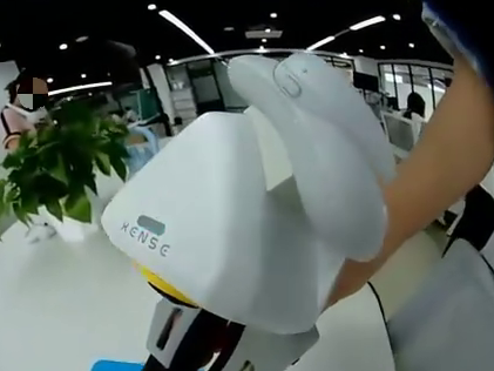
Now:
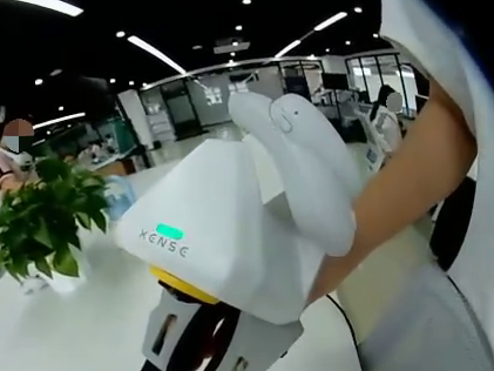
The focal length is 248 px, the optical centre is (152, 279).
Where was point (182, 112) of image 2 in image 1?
[207, 91]
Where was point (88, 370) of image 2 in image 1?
[92, 322]
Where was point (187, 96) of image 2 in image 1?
[213, 77]
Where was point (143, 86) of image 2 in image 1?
[169, 61]
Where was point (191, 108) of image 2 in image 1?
[217, 89]
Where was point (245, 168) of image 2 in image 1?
moved
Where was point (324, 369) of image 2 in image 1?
[354, 342]
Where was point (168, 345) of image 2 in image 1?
moved
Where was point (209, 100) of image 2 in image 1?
[235, 83]
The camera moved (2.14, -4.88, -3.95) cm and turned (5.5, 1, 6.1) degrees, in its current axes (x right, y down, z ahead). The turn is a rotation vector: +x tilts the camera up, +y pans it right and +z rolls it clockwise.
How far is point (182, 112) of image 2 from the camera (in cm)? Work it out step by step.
Match in image 1: (207, 91)
Lens distortion: too large to triangulate
Depth by eye ≈ 482.5 cm
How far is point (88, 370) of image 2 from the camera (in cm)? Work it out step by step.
Match in image 1: (92, 322)
Lens distortion: too large to triangulate
Depth by eye ≈ 41.6 cm
